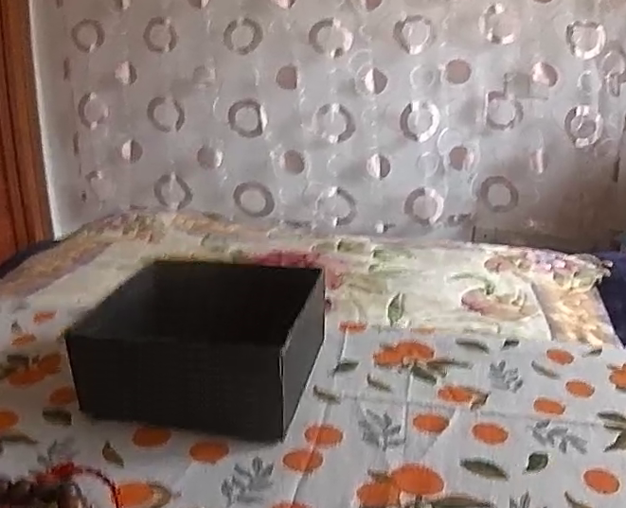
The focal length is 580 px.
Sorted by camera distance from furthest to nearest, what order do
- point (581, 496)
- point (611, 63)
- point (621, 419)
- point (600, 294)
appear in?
point (611, 63) > point (600, 294) > point (621, 419) > point (581, 496)

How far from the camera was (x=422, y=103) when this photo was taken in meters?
2.090

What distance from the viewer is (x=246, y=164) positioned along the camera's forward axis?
2.248 meters

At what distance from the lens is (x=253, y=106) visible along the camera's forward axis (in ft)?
7.133

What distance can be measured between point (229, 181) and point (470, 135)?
940mm

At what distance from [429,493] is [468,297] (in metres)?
0.956

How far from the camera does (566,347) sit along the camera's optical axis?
1.345 feet

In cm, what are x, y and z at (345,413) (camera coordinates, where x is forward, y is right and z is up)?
(32.8, 2.0, -9.1)

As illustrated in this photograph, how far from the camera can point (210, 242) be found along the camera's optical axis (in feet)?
4.796

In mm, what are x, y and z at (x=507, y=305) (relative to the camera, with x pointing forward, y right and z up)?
(1152, 400, -93)

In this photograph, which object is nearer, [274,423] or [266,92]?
[274,423]

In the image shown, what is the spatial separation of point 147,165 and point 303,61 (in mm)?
754

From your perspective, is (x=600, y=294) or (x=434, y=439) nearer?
(x=434, y=439)

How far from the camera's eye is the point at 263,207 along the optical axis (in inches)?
90.32

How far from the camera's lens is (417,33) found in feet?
6.589

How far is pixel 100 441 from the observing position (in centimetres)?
29.5

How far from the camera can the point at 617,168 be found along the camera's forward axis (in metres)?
2.001

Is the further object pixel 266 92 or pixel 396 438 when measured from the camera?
pixel 266 92

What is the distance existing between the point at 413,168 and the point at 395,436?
76.37 inches

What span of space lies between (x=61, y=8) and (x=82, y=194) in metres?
0.826

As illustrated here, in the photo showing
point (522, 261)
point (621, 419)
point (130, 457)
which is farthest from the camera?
point (522, 261)

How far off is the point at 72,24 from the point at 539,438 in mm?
2384

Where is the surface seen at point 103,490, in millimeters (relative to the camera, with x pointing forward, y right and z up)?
(258, -103, -116)
